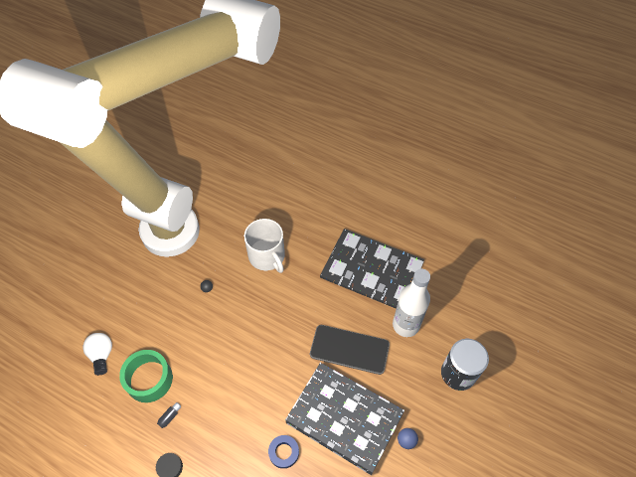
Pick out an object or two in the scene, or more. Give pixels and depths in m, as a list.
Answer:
- book (370,267): 1.356 m
- box (345,417): 1.162 m

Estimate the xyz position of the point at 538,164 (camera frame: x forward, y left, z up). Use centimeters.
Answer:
(152.0, -56.4, 19.0)

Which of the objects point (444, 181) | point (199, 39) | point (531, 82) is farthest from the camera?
point (531, 82)

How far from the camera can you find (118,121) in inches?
62.78

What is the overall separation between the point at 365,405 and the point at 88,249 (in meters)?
0.734

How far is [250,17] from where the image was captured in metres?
1.022

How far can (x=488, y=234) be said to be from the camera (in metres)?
1.414

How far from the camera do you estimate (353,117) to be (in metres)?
1.601

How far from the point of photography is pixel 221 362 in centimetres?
125.3

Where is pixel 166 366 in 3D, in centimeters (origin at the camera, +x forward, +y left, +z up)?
(119.9, 30.6, -25.8)

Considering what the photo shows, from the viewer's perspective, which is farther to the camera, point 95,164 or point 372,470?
point 372,470

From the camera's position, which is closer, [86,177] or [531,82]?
[86,177]

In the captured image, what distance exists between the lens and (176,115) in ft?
5.267

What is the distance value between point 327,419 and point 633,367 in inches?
25.83

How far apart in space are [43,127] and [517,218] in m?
1.060

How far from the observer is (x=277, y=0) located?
72.75 inches

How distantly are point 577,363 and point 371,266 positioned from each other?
482 mm

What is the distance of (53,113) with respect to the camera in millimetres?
835
